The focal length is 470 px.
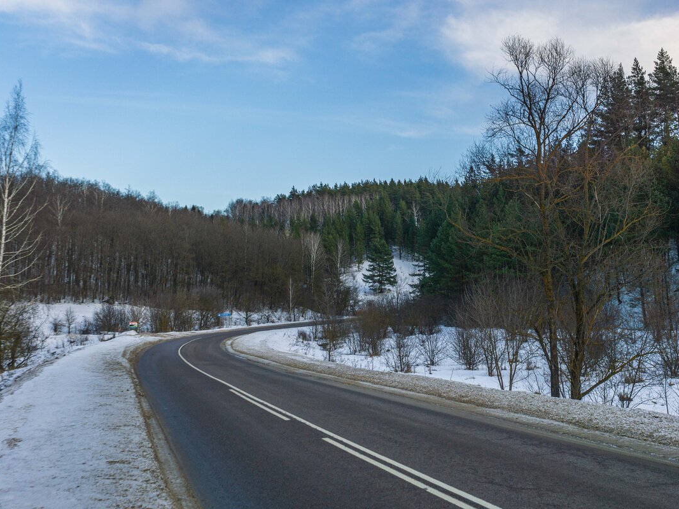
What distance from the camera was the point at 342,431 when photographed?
8398 mm

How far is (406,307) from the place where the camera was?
154ft

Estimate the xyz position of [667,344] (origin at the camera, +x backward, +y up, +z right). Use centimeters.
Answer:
(-2097, -405, 1473)

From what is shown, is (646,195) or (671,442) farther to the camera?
(646,195)

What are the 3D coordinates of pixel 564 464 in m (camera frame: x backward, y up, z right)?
(-6.29, -2.84, 3.03)

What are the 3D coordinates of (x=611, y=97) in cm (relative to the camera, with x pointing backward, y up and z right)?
(-1469, 493, 856)

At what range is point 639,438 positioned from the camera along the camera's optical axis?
25.1 ft

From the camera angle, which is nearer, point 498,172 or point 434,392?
point 434,392

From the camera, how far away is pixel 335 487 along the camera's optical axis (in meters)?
5.62

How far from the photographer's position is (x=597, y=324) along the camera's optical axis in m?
17.2

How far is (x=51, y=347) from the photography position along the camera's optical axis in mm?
35893

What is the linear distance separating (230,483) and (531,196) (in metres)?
12.9

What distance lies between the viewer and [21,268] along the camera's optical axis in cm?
5643

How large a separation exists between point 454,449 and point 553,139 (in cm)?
1173

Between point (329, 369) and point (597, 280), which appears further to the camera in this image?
point (329, 369)

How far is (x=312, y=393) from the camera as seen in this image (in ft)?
42.5

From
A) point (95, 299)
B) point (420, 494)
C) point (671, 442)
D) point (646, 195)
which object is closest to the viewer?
point (420, 494)

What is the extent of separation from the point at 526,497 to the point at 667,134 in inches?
1595

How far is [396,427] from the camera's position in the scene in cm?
867

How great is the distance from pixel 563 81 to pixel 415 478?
1399 centimetres

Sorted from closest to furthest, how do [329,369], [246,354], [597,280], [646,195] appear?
[597,280] < [329,369] < [646,195] < [246,354]

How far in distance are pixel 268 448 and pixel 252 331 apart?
147 feet

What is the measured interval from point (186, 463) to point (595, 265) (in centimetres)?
1346
